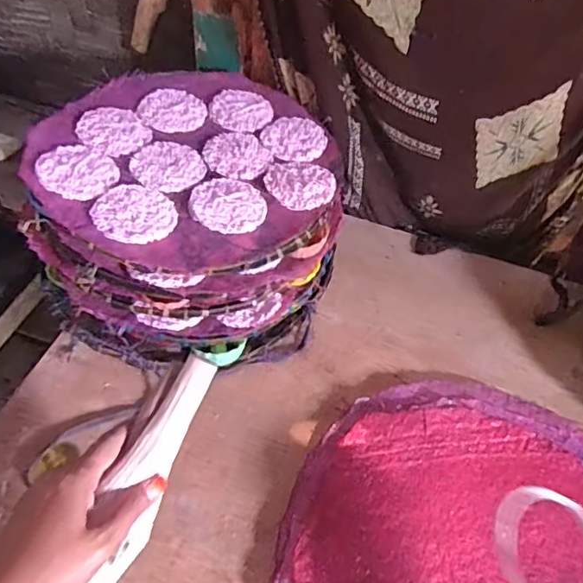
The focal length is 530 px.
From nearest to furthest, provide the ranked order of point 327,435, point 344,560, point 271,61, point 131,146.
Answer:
point 344,560 < point 327,435 < point 131,146 < point 271,61

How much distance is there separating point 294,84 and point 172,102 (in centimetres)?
15.8

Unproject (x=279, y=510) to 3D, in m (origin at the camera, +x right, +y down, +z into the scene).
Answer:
(-0.011, 0.214, 0.524)

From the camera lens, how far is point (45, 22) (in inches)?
36.13

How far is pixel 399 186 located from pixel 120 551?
576mm

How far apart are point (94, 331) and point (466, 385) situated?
1.424ft

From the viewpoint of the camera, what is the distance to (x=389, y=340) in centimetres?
66.9

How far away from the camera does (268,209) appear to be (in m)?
0.592

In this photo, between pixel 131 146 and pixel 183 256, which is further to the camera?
pixel 131 146

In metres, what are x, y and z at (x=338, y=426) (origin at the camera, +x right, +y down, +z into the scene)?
(0.050, 0.143, 0.567)

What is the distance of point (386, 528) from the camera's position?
0.506m

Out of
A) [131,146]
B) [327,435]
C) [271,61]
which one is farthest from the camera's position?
[271,61]

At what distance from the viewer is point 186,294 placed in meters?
0.546

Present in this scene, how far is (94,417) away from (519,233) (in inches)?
23.93

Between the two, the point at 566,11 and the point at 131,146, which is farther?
the point at 131,146

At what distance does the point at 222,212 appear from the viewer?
56.7 centimetres

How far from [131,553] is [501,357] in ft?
1.545

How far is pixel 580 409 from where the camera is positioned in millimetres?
614

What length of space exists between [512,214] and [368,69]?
295 mm

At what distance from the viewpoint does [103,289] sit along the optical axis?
0.576 meters

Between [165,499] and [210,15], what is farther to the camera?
[210,15]

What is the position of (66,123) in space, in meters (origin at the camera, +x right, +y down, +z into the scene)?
(-0.261, -0.195, 0.621)

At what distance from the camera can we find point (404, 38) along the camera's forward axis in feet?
1.920
